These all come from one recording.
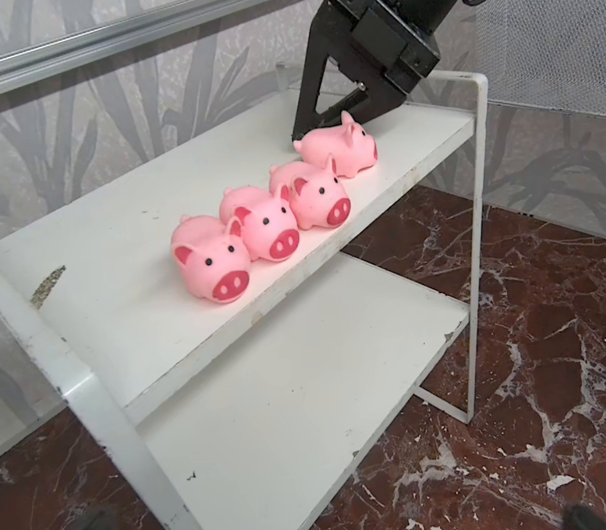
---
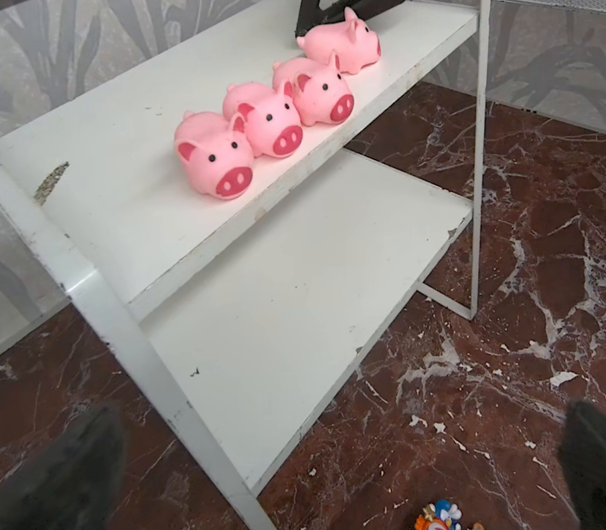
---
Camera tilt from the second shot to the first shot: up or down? Up.
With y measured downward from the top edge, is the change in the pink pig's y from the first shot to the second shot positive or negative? Negative.
